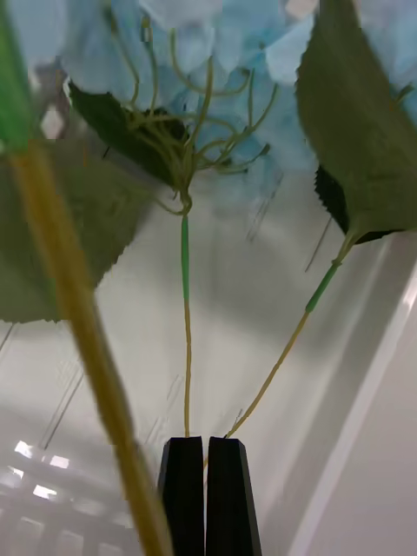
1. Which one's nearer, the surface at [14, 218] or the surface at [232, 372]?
surface at [14, 218]
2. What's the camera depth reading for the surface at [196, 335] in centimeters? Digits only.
23.2
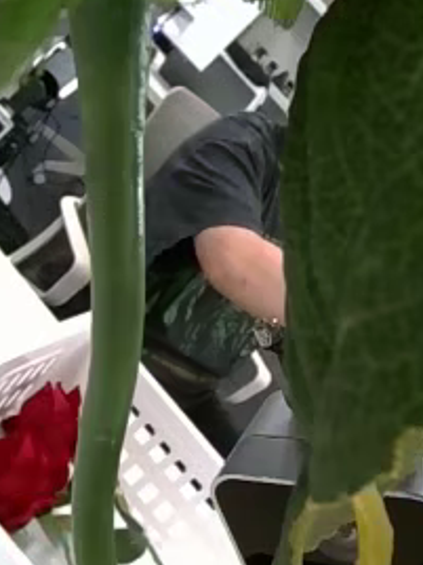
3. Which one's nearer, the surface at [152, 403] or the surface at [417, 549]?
surface at [417, 549]
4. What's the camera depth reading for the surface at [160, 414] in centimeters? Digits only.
86.0
